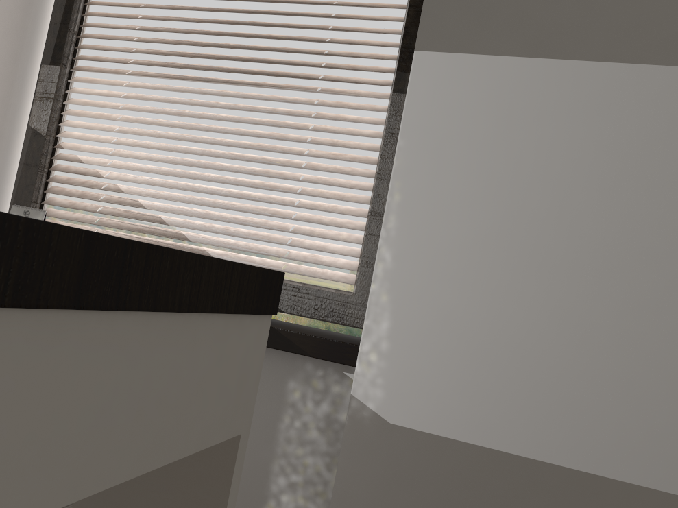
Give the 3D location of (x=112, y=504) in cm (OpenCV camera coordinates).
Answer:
(-28, 31, 75)

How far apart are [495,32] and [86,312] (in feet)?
3.47

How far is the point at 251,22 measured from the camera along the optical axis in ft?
5.68

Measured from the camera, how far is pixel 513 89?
120cm

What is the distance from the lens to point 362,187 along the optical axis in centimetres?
158

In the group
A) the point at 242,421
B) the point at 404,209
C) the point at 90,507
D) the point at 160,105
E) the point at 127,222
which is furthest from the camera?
the point at 160,105

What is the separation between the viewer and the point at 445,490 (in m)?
1.16

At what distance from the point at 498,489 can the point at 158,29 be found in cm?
155

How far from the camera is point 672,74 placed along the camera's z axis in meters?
1.12

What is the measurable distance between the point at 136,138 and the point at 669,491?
10.1m

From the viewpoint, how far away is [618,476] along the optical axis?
1076mm

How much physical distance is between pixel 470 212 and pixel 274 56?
35.5 feet

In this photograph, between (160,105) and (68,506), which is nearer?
(68,506)

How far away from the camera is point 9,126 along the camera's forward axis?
1847mm

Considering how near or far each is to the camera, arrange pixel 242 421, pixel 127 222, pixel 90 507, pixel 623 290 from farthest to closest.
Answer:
1. pixel 127 222
2. pixel 623 290
3. pixel 90 507
4. pixel 242 421

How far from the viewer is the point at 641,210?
111 cm

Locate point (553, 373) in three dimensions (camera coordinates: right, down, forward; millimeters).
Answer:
(398, 221, 1125)

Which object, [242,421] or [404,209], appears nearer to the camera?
[242,421]

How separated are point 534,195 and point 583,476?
524 mm

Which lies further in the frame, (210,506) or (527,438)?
(527,438)

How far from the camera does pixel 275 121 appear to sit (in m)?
1.69

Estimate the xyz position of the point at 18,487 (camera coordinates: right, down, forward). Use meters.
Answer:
(-0.20, 0.15, 0.39)

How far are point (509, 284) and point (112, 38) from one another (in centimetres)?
142
